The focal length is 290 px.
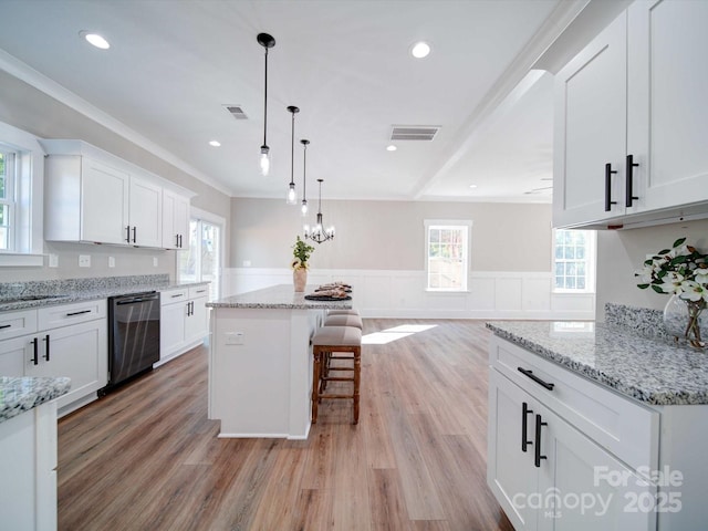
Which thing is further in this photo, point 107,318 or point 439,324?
point 439,324

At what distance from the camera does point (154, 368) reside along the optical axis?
332 centimetres

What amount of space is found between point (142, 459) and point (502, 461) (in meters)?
2.06

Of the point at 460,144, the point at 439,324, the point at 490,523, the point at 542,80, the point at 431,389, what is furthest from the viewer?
the point at 439,324

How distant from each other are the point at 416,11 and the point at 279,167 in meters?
3.22

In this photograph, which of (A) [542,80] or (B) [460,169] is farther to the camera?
(B) [460,169]

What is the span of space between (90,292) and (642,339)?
4.02 metres

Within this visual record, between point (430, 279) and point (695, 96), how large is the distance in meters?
5.73

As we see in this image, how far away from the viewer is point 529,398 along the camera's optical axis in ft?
3.76

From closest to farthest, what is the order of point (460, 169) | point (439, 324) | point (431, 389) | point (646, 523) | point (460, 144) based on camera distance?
point (646, 523) < point (431, 389) < point (460, 144) < point (460, 169) < point (439, 324)

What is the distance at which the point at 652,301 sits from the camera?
1333mm

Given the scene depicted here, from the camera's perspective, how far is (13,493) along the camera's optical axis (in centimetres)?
57

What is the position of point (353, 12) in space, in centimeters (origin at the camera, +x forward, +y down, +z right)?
(182, -156, 0)

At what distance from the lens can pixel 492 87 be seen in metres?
2.53

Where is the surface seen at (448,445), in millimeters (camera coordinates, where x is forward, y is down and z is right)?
(1987, 1214, 639)

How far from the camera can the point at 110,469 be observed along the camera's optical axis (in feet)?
5.66

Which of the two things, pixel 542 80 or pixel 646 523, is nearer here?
pixel 646 523

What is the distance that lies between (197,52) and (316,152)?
1.97 meters

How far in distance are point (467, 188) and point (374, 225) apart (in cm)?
201

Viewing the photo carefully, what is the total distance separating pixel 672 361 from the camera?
0.93 metres

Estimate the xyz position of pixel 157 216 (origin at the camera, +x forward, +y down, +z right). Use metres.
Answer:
(3.58, -0.60, -2.39)

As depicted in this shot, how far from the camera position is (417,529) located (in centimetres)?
136

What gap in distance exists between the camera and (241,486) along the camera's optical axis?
1616 millimetres
